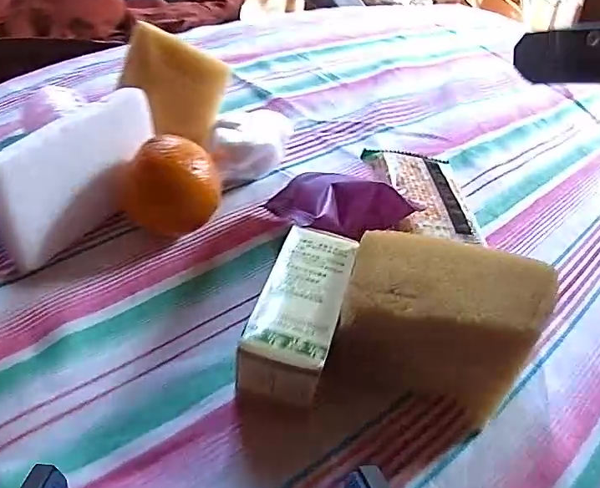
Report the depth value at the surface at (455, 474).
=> 17.6 centimeters.
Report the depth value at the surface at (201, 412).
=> 18.2 centimeters.
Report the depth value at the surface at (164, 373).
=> 19.2 centimeters.
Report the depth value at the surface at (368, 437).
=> 18.3 centimeters.
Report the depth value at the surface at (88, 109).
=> 22.9 centimeters.
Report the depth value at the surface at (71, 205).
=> 22.6 centimeters.
